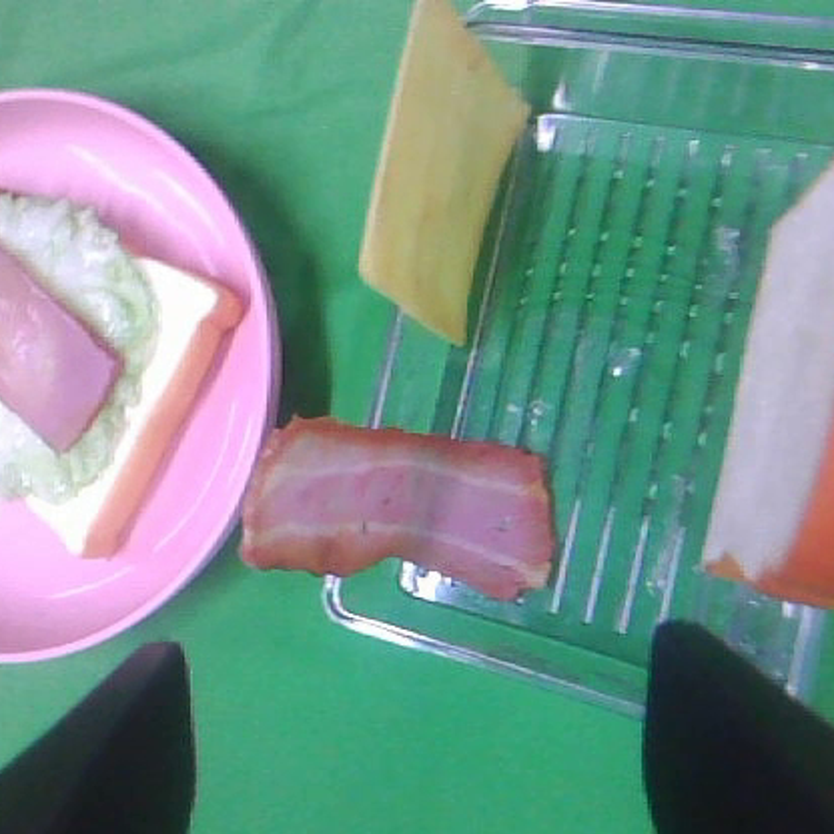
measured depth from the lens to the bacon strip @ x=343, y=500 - 28.8 centimeters
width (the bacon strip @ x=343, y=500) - 4.1 centimeters
